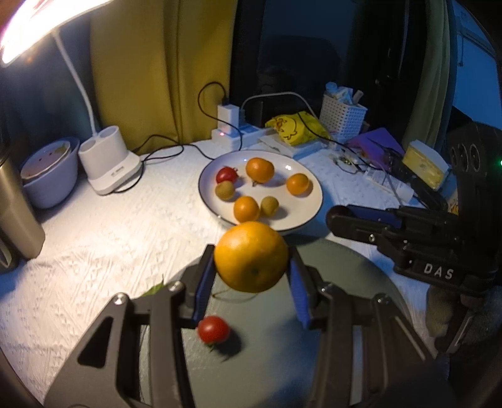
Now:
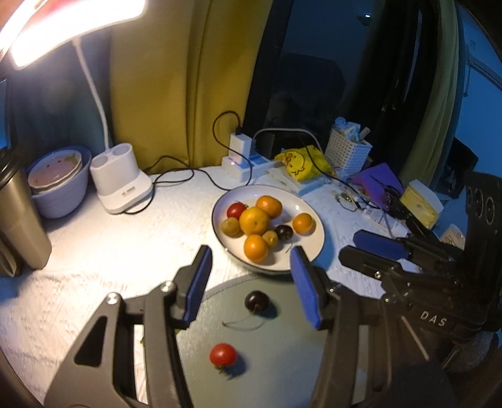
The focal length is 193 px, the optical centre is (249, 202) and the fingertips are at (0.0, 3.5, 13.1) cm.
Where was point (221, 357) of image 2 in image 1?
[210, 331]
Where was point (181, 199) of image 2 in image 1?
[170, 172]
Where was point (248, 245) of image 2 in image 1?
[238, 206]
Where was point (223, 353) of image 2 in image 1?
[213, 326]
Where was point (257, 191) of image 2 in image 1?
[246, 155]
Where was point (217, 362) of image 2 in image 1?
[207, 338]
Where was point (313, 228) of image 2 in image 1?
[309, 189]
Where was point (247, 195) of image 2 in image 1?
[236, 159]
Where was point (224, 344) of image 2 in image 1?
[213, 316]
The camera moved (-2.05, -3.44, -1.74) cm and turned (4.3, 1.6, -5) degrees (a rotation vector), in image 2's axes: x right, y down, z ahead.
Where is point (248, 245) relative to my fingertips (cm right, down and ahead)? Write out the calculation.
Same point in image 1: (238, 206)
Lens distortion: small
Corrected for the turn = (238, 206) rotated by (-4.3, -1.6, 5) degrees = (232, 219)
Shift in y = 219 - 245 = -26 px
Pixels from centre = 219 - 202 = 17 px
Depth = (focal length · move down - pixels from centre · move ahead) / shift = (193 · (-3.44) - 17 · (-1.74)) / (-26) = (-663.92 - (-29.58)) / (-26) = -634.34 / (-26) = 24.4 cm
Right of the camera = (x - centre x) · depth / focal length = (248 - 249) · 24.4 / 193 = -0.1 cm
Down from the camera = (y - centre y) · depth / focal length = (245 - 202) · 24.4 / 193 = 5.4 cm
Offset = (right, down, depth) - fingertips = (-0.1, 5.4, 24.4) - (0.0, 3.5, 13.1) = (-0.1, 1.9, 11.3) cm
If I closed now, would that point be between the fingertips? no
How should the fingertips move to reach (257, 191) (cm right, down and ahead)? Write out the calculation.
Same point in image 1: (246, 155)
Lens distortion: small
Corrected for the turn = (246, 155) rotated by (-4.3, -1.6, 5) degrees = (244, 170)
Shift in y = 170 - 191 = -21 px
Pixels from centre = 170 - 202 = -32 px
Depth = (focal length · move down - pixels from centre · move ahead) / shift = (193 · (-3.44) - (-32) · (-1.74)) / (-21) = (-663.92 - 55.68) / (-21) = -719.6 / (-21) = 34.3 cm
Right of the camera = (x - centre x) · depth / focal length = (257 - 249) · 34.3 / 193 = 1.4 cm
Down from the camera = (y - centre y) · depth / focal length = (191 - 202) · 34.3 / 193 = -2.0 cm
Offset = (right, down, depth) - fingertips = (1.4, -2.0, 34.3) - (0.0, 3.5, 13.1) = (1.4, -5.5, 21.2) cm
If I closed now, would that point be between the fingertips? no
